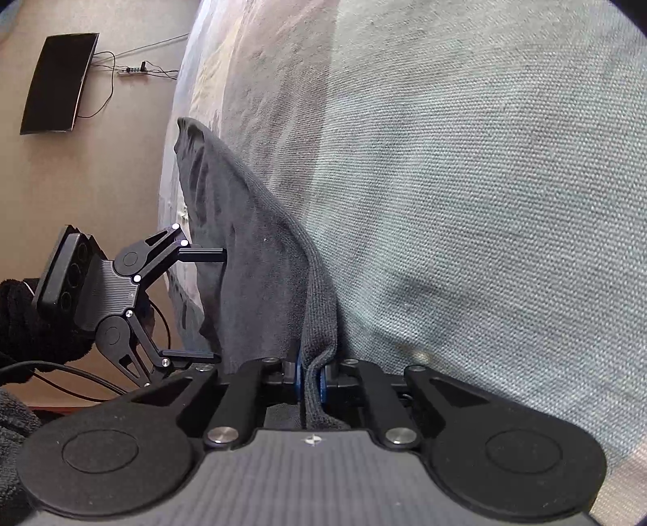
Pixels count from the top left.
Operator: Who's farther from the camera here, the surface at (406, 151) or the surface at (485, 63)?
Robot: The surface at (406, 151).
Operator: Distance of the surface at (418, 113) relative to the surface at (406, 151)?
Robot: 1.7 cm.
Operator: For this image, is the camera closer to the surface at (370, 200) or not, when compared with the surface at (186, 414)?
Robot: No.
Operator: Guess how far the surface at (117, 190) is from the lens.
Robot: 165.2 cm.
